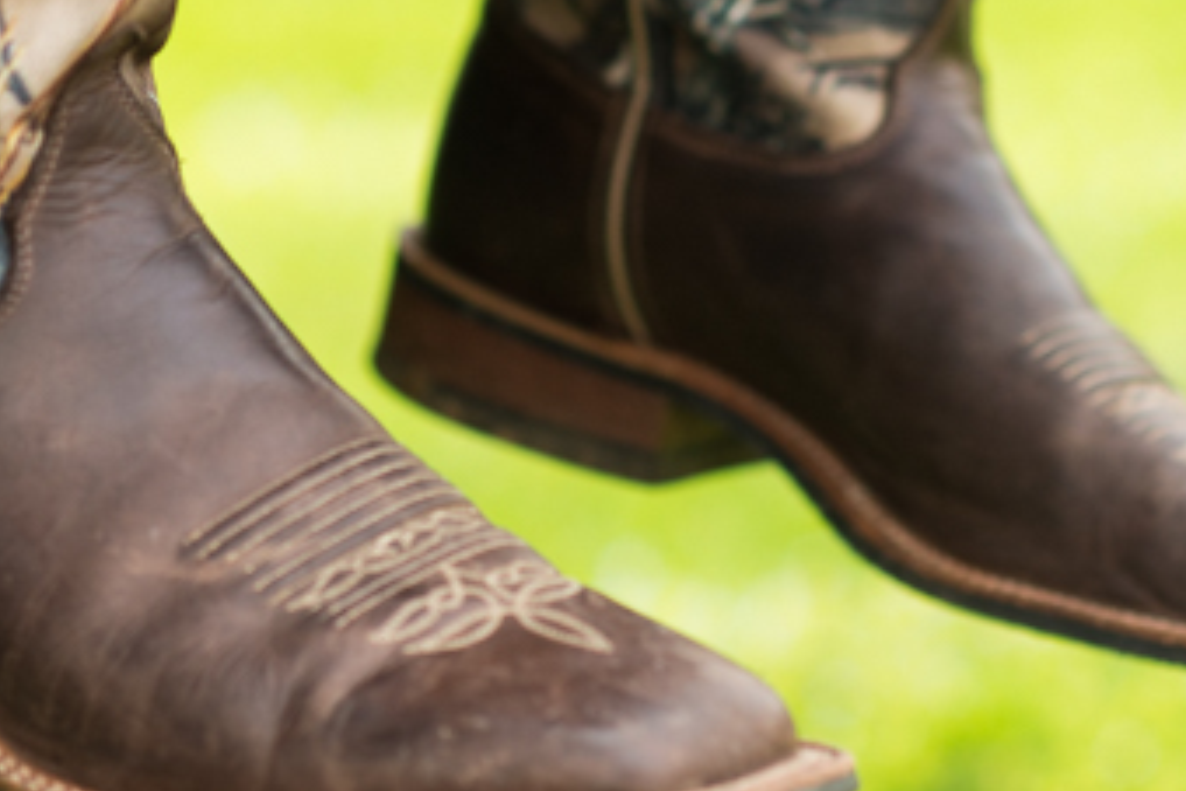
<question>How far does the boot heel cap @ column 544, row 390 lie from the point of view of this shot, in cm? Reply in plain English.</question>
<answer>From the viewpoint of this photo, the boot heel cap @ column 544, row 390 is 138 centimeters away.</answer>
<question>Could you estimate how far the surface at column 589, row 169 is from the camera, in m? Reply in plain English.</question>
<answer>The estimated depth of the surface at column 589, row 169 from the camera is 1.37 meters.</answer>
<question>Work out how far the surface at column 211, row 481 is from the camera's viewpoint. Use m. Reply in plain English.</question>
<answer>The z-distance from the camera to the surface at column 211, row 481 is 1.06 meters.</answer>
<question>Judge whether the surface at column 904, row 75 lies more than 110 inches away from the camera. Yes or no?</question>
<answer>No.</answer>
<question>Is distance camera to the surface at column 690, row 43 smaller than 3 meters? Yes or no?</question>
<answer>Yes.</answer>
